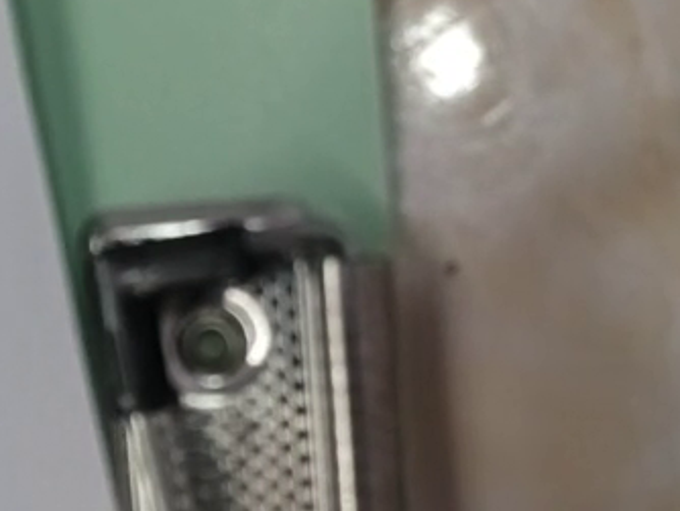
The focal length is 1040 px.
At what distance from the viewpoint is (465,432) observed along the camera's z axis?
10.3cm

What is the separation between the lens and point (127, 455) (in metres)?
0.099

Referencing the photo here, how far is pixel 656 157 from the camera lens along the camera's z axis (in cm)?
10.1

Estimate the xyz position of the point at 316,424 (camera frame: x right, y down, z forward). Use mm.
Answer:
(-2, 16, 96)

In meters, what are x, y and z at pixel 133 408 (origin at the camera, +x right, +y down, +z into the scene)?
(-0.020, 0.015, 0.098)

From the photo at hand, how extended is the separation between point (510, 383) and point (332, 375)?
0.74 inches

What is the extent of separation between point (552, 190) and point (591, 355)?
0.66 inches

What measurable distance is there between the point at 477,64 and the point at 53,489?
6.2cm

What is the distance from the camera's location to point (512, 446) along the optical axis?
10.2cm

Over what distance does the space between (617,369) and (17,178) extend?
64mm

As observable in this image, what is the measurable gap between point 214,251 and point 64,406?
0.024m

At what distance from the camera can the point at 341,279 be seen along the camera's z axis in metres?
0.096

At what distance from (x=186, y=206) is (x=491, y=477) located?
40 millimetres

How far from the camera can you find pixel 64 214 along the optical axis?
10.5 cm

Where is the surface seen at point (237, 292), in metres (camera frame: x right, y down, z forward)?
(-0.010, 0.003, 0.098)

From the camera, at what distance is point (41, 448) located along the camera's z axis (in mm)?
105

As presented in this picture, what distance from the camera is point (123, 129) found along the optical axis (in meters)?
0.106

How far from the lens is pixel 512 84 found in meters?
0.103
